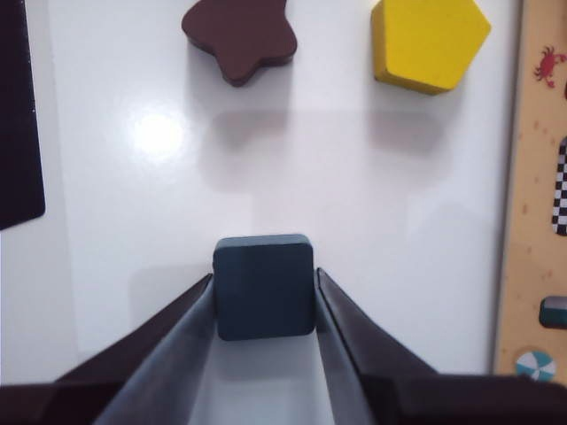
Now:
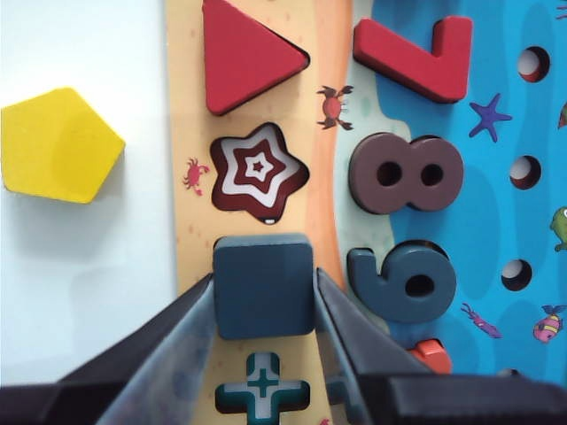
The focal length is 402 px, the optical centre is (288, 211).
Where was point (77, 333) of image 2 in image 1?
[409, 226]
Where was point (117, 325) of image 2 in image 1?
[444, 223]
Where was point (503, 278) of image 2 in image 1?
out of view
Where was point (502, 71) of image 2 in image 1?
out of view
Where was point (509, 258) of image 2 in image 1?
out of view
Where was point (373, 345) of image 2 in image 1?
on the gripper
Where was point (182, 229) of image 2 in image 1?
[526, 125]
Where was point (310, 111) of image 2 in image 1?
out of view
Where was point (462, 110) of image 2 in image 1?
out of view
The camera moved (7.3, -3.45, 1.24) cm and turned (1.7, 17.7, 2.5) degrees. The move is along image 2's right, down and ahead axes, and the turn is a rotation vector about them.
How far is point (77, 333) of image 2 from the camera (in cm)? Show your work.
In image 1: (409, 226)
Lens distortion: small
Corrected for the turn = (409, 226) rotated by (-1.7, -17.7, -2.5) degrees = (282, 235)
Shift in x = 282 - 77 = 205 px
Pixels from centre = 282 - 288 = -6 px
Depth = (focal length · move right - pixels from centre · move ahead) / shift = (402 · 7.3 - (-6) · 1.24) / 205 = (2934.6 - (-7.44)) / 205 = 2942.04 / 205 = 14.4 cm
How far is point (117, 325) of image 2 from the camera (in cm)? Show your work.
In image 1: (444, 223)
Lens distortion: small
Corrected for the turn = (444, 223) rotated by (-1.7, -17.7, -2.5) degrees = (313, 230)
Shift in x = 313 - 117 = 196 px
Pixels from centre = 313 - 288 = 25 px
Depth = (focal length · move right - pixels from centre · move ahead) / shift = (402 · 7.3 - 25 · 1.24) / 196 = (2934.6 - 31) / 196 = 2903.6 / 196 = 14.8 cm
